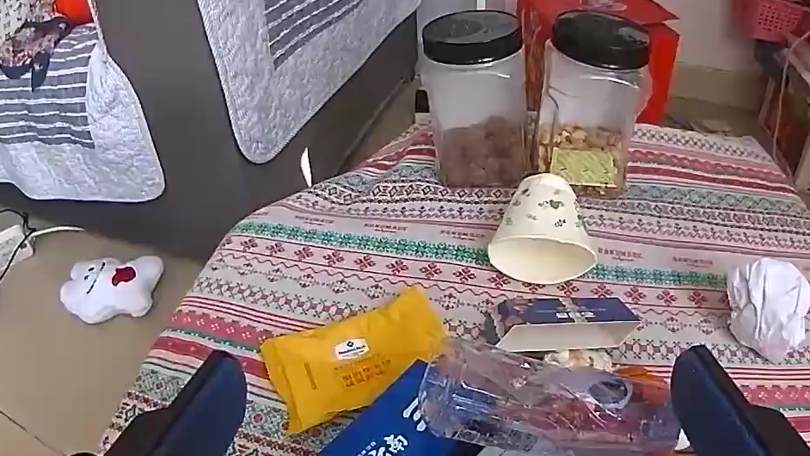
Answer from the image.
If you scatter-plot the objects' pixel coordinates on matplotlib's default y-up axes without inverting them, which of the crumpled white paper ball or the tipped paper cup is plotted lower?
the tipped paper cup
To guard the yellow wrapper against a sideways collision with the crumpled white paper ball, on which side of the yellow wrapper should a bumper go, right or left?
right
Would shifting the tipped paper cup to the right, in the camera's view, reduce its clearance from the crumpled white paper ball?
yes
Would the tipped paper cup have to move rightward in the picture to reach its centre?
no
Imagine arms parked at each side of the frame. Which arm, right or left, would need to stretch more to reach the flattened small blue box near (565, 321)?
left
